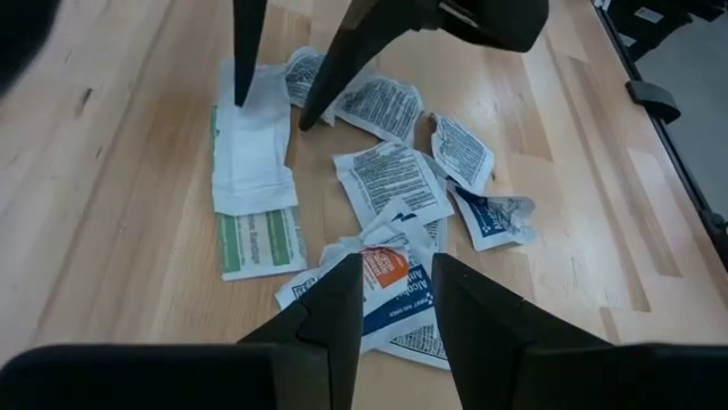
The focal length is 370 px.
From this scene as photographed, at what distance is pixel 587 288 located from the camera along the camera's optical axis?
0.211 metres

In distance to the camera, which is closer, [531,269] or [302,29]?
[531,269]

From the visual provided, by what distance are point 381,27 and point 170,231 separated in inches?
4.70

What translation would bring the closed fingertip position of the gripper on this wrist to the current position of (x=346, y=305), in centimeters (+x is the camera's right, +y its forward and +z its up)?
(-1.4, -3.7, 0.0)

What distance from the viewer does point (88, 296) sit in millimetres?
127

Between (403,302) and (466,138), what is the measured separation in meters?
0.121

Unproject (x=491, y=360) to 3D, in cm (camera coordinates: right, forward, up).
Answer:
(2.3, 6.8, -2.8)

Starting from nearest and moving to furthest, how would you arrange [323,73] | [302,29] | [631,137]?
1. [323,73]
2. [302,29]
3. [631,137]

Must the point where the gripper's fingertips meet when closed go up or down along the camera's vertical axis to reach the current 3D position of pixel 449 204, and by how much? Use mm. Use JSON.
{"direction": "up", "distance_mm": 21}

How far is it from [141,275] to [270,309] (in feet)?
0.161

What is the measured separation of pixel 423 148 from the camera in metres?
0.215

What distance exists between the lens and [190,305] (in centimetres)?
13.7

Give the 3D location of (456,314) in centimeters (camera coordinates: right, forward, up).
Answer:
(2.1, 8.5, -2.5)

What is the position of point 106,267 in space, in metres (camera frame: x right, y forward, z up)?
(-0.095, 0.134, -0.022)

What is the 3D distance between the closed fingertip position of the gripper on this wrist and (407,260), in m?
0.051

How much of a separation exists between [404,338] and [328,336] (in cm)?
10.6

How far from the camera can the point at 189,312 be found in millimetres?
136

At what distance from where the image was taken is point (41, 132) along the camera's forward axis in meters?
0.148

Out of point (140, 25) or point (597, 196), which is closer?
point (140, 25)

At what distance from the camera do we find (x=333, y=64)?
0.518 feet

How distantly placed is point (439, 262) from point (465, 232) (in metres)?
0.103

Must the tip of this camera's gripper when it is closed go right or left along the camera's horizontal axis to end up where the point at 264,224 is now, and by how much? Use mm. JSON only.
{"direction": "left", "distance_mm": 54}

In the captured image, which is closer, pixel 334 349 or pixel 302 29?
pixel 334 349

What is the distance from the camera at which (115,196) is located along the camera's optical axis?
0.146m

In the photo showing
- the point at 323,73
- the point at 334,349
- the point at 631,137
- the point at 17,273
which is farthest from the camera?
the point at 631,137

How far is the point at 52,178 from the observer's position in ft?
0.463
